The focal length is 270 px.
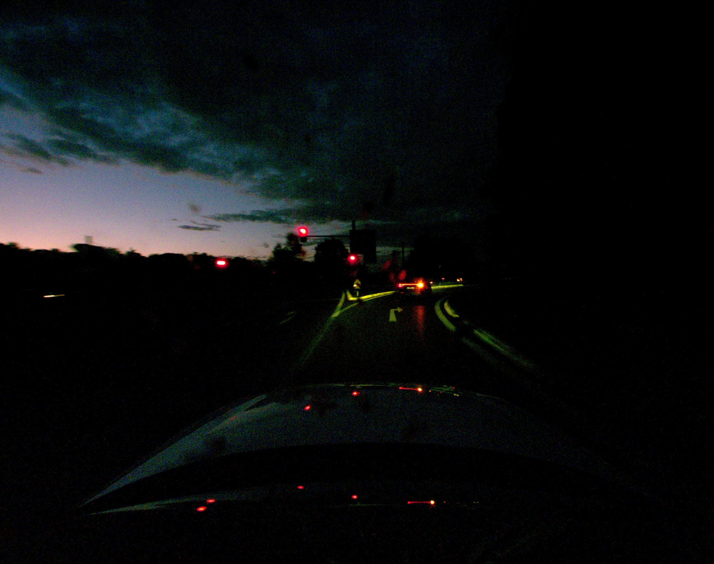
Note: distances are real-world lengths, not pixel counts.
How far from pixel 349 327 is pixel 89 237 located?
121ft

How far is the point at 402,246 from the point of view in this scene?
152 feet

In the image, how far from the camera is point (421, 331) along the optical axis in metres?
7.86

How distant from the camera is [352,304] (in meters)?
16.0

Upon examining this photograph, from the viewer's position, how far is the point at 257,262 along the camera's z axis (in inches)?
2372

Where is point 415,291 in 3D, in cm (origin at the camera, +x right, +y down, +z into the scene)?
(342, 71, 1714)

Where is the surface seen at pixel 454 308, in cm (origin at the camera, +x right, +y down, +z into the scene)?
(418, 125, 1209)

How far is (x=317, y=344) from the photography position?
652cm

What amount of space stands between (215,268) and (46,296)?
27.2m

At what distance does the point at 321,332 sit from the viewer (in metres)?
7.84

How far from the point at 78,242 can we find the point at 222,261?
105 ft

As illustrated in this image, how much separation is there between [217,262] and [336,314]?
5600 centimetres

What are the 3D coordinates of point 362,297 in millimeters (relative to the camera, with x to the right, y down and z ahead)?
(35, 1288, 20006)

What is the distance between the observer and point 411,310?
12.9 m

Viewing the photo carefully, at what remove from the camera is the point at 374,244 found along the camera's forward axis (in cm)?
2602

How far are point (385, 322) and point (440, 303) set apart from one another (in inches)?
306

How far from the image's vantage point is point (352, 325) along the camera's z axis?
9.10m
